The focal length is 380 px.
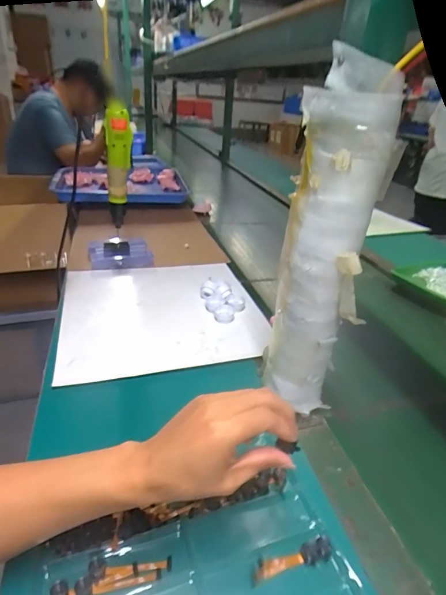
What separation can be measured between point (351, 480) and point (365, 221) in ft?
0.926

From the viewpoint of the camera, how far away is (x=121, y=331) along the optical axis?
2.162 ft

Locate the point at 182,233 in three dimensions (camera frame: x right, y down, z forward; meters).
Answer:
(-0.114, -0.181, 1.079)

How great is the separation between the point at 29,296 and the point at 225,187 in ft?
3.622

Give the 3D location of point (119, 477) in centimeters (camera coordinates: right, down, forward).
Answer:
(-7.9, 13.7, 29.0)

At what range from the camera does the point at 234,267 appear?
2.903 feet

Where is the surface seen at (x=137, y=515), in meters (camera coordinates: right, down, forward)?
(-0.081, 0.205, 0.358)

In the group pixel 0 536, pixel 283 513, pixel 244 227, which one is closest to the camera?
pixel 0 536

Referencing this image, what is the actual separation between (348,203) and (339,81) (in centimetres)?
10.5

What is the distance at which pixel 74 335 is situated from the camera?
0.625m

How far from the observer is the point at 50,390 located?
0.508 metres

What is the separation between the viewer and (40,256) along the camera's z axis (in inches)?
43.13

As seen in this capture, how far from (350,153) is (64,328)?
0.509m

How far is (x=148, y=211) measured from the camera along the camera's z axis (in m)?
1.189

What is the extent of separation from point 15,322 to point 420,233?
1.354 m

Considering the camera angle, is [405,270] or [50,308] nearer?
[405,270]

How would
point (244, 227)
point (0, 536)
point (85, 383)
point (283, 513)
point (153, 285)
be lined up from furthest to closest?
point (244, 227)
point (153, 285)
point (85, 383)
point (283, 513)
point (0, 536)

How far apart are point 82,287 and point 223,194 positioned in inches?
50.75

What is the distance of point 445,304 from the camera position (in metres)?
0.795

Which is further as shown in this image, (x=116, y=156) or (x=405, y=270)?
(x=405, y=270)

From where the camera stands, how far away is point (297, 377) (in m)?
0.460

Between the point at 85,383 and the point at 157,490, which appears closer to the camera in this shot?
the point at 157,490

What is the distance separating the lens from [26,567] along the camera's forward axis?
12.60 inches
